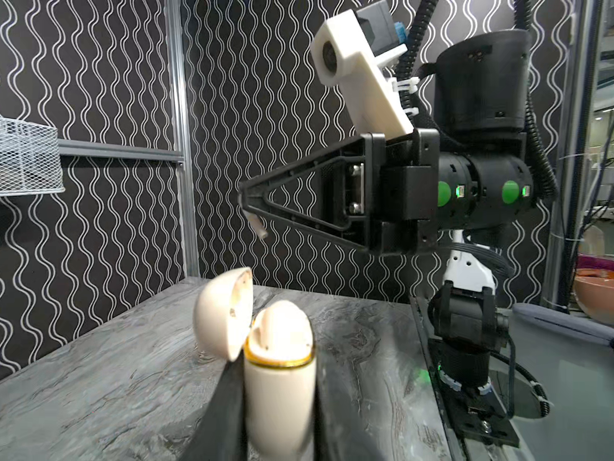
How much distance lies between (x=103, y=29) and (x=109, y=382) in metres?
0.766

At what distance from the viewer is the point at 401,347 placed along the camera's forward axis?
0.540 m

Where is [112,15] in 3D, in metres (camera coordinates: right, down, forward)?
(-0.516, -0.531, 0.606)

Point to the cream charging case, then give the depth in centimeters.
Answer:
[281, 359], 7.1 centimeters

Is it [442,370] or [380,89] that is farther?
[442,370]

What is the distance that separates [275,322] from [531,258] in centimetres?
78.7

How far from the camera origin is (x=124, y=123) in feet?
2.174

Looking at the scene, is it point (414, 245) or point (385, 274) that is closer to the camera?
point (414, 245)

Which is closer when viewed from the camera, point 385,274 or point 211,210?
point 385,274

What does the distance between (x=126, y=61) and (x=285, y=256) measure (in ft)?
2.284

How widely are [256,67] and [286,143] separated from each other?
0.227 m

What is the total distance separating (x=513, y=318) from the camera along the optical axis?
0.650m

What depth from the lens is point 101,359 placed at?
47.7cm

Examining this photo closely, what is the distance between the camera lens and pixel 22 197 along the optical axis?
46.3cm

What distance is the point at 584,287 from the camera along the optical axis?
644 millimetres

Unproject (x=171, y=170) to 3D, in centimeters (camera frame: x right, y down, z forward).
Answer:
(-46.4, -19.1, 82.9)

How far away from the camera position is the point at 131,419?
1.197 ft

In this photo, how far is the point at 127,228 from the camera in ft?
2.254
